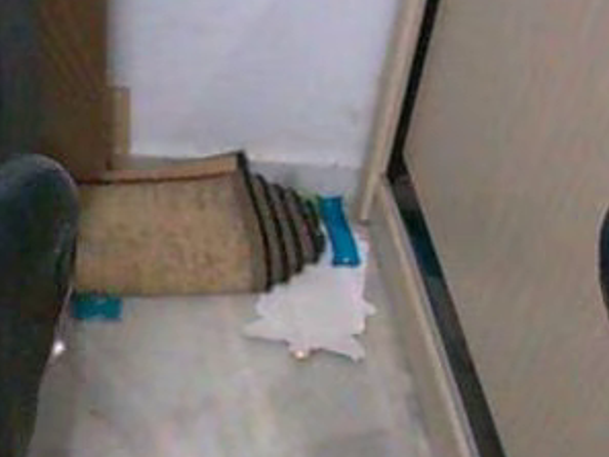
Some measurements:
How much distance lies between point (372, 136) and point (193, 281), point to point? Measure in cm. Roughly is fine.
33 cm.
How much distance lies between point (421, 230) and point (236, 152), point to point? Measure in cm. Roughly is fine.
29 cm.
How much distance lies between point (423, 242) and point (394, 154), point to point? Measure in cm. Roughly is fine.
16 cm.
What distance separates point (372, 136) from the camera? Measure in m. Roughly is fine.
1.19 m.
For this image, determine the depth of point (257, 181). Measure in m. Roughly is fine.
1.16 m.
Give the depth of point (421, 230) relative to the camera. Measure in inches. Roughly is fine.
43 in.
